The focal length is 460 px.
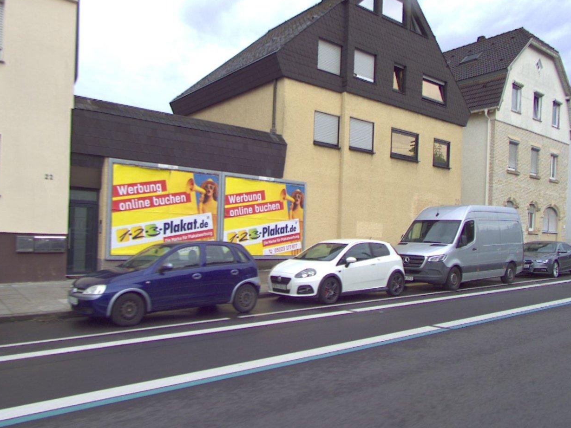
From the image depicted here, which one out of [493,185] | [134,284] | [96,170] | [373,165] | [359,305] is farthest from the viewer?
[493,185]

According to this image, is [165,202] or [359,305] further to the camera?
[165,202]

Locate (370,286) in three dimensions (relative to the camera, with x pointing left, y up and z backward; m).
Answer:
(-2.08, -1.73, -11.62)

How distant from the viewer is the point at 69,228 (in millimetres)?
12425

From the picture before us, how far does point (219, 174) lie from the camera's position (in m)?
15.2

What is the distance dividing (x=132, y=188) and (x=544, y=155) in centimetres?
2671

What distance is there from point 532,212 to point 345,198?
16.9 m

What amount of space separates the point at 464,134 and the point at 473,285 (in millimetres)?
11897

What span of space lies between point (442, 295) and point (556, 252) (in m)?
9.53

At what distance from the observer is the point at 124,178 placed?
13115 mm

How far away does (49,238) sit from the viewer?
450 inches

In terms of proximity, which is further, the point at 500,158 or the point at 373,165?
the point at 500,158

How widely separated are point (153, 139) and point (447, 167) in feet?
50.3

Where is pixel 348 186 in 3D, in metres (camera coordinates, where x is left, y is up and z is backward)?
(-2.48, 1.03, -18.92)

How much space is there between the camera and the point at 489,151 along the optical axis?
2686 centimetres

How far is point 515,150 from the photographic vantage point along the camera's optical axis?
2813 cm

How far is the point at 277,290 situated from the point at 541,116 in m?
26.0

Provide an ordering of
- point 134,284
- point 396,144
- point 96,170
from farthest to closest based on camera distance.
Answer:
point 396,144 → point 96,170 → point 134,284

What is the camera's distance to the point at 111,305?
290 inches

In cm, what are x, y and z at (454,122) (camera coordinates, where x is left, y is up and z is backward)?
(-825, 429, -2382)

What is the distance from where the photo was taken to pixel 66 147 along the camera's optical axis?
11.8m

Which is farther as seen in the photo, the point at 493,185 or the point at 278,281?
the point at 493,185

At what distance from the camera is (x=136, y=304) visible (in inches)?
301
